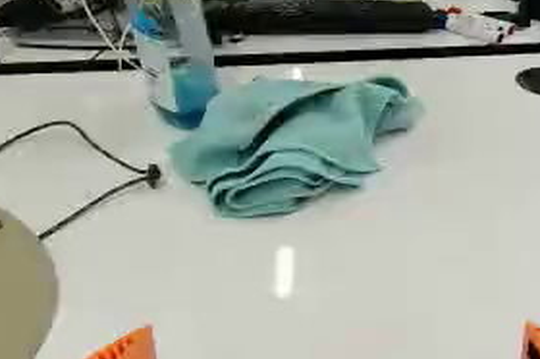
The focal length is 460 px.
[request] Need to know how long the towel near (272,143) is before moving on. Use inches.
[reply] 7.5 inches.
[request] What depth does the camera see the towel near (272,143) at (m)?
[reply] The depth is 0.390 meters.
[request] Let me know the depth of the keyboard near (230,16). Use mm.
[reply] Maybe 688 millimeters.
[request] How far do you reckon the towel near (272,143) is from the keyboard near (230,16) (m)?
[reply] About 0.403 meters, straight-line.
